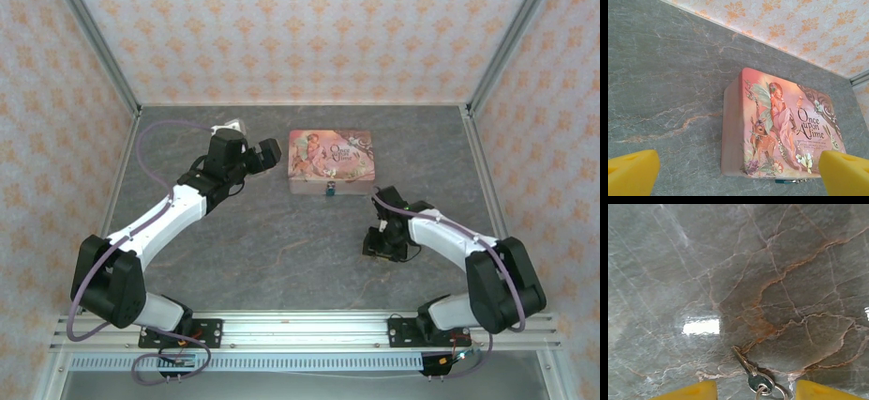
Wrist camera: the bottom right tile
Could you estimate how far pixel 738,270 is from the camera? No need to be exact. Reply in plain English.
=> 8cm or so.
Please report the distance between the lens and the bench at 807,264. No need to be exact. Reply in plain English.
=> Approximately 8cm.
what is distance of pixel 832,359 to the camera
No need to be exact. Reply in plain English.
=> Somewhere near 9cm.
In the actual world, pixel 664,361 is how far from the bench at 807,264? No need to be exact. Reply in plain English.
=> About 9cm apart.
